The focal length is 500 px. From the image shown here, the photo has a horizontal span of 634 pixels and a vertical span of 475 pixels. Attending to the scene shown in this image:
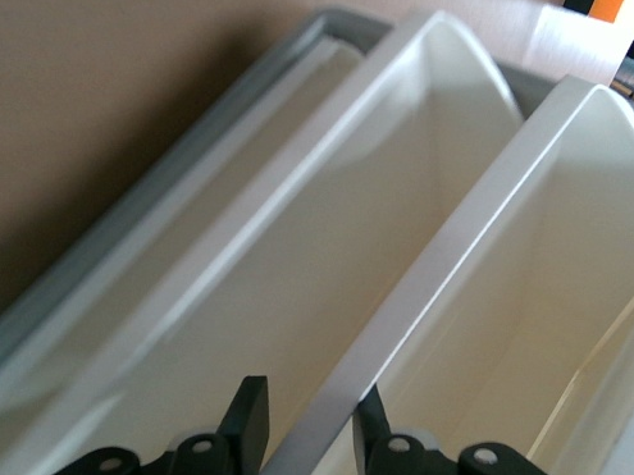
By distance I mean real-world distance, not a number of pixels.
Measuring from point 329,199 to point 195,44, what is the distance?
3.69 inches

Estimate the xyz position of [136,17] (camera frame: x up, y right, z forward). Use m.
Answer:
(0.085, -0.070, 0.191)

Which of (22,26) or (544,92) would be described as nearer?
(22,26)

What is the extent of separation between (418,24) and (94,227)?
165 mm

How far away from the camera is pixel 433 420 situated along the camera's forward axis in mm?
265

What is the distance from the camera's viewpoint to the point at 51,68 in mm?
179

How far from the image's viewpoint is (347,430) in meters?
0.171

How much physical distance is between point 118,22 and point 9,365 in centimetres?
14.5

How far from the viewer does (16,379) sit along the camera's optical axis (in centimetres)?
20.8

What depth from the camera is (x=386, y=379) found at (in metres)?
0.158

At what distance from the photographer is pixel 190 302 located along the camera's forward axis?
16.9cm

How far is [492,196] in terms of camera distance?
160 mm

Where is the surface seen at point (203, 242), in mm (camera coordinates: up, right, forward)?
(-2, -39, 174)

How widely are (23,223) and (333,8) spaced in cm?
17.3

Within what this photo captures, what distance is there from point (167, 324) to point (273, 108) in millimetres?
113

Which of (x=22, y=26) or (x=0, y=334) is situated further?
(x=0, y=334)

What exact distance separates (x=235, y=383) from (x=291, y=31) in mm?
171

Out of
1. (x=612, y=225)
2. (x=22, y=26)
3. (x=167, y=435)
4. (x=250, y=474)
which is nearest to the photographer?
(x=250, y=474)

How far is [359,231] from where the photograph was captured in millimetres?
214

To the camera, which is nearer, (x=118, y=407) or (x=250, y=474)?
(x=250, y=474)

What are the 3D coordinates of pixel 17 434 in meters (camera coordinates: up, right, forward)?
(-0.077, -0.117, 0.201)

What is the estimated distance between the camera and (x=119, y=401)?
165mm

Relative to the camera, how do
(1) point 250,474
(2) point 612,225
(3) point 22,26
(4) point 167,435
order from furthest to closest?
(2) point 612,225 → (4) point 167,435 → (3) point 22,26 → (1) point 250,474
